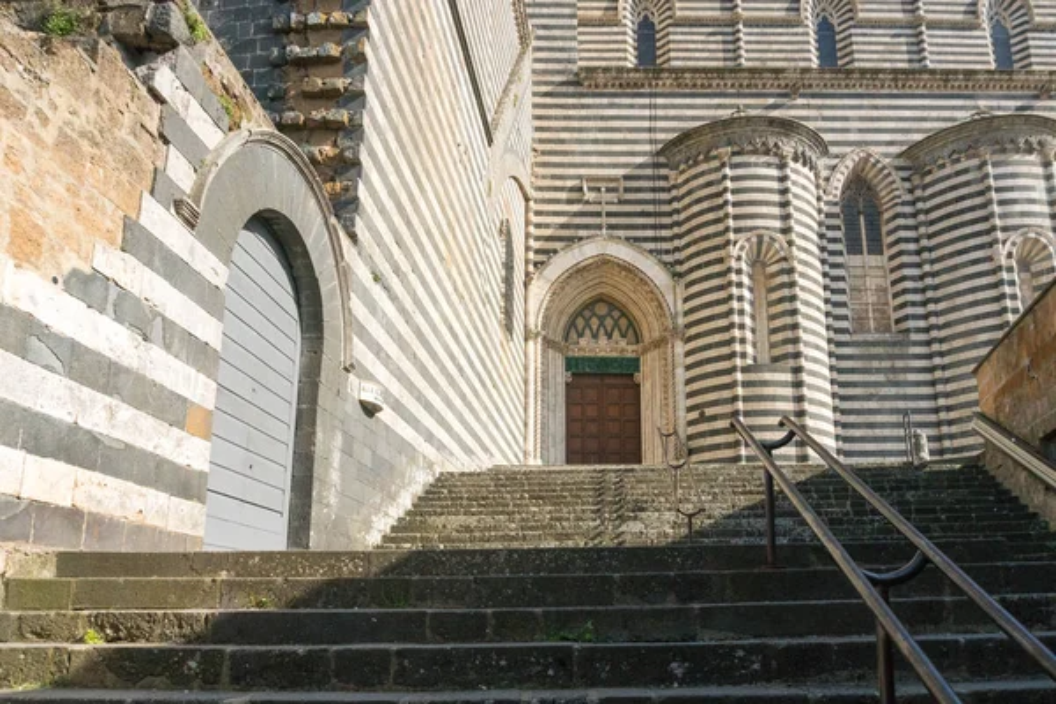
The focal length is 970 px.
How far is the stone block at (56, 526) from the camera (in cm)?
496.1
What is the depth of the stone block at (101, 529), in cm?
531.6
